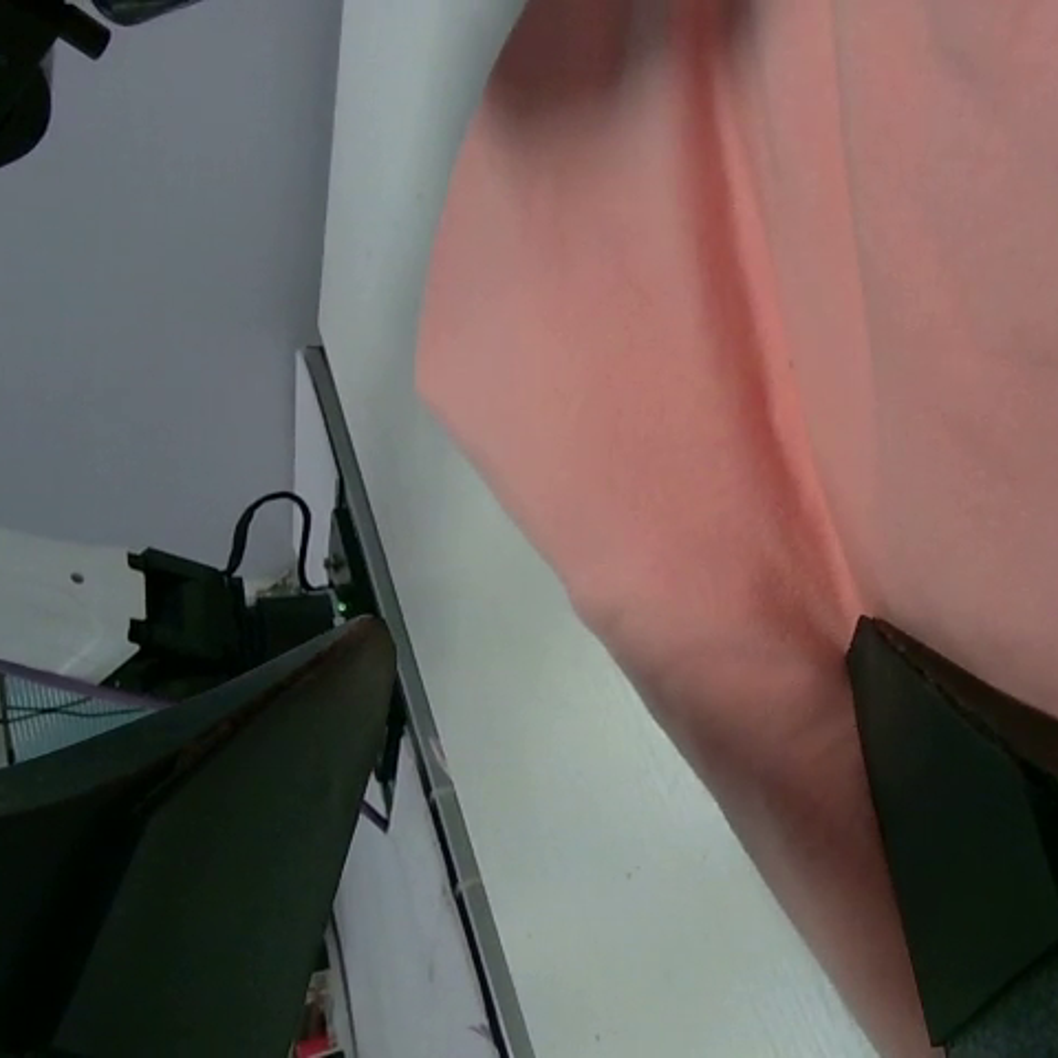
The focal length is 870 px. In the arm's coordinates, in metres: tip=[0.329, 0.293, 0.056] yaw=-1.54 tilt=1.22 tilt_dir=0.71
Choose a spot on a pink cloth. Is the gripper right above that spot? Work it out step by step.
Pink cloth: pixel (940, 318)
Spot straight below the gripper: (731, 628)
Error right in the picture ≈ 0.038 m
Error up in the picture ≈ 0.053 m
Picture right, in the arm's axes = (cos(yaw), sin(yaw)) = (cos(-1.54), sin(-1.54)) = (0.031, -1.000)
Picture up, in the arm's axes = (-sin(yaw), cos(yaw)) = (1.000, 0.031)
Move = error right · picture right + error up · picture up = 0.038 · (0.031, -1.000) + 0.053 · (1.000, 0.031) = (0.054, -0.036) m
New position = tip + move = (0.329, 0.293) + (0.054, -0.036) = (0.383, 0.257) m
Distance to move = √(0.054² + (-0.036)²) = 0.065 m
Lined up (within 0.02 m)? 0.065 ≥ 0.02, so no
